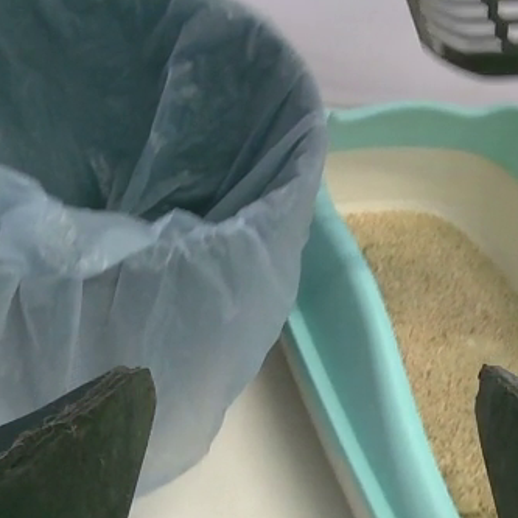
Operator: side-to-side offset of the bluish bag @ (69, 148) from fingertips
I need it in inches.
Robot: 6.8 to the left
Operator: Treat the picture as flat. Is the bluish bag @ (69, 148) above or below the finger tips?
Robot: above
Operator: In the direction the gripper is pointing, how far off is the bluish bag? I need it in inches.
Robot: 10.7
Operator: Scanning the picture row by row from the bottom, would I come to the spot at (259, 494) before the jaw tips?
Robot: yes
